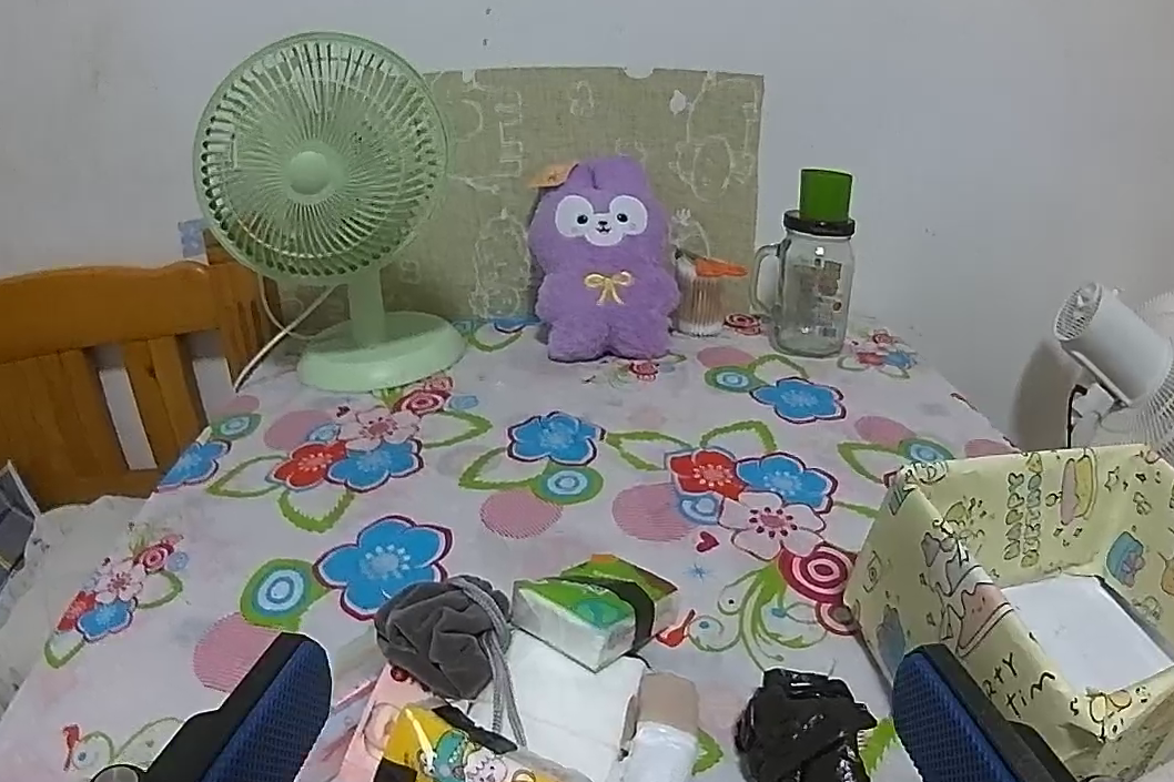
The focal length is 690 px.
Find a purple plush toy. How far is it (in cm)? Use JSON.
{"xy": [604, 259], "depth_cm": 63.1}
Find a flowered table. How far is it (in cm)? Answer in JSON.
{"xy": [604, 447], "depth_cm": 51.1}
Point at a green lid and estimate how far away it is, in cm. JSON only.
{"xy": [825, 196], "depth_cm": 60.0}
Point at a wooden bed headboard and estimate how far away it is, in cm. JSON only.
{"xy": [38, 358], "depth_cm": 67.8}
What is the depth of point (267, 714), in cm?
8.3
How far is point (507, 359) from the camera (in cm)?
65.8
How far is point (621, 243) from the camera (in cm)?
63.6
